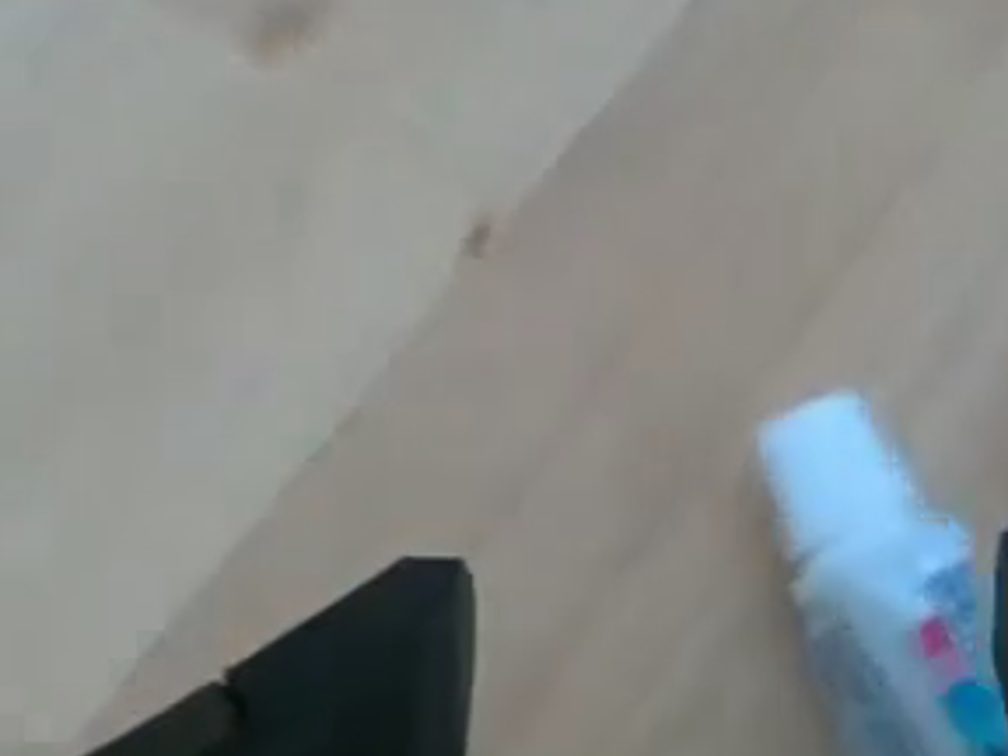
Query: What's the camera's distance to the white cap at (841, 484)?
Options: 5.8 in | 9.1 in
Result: 5.8 in
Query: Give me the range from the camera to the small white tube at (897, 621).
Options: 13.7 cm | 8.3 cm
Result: 13.7 cm
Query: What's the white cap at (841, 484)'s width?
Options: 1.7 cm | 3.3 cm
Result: 1.7 cm
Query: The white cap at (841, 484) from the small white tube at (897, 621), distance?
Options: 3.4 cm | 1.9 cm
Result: 1.9 cm
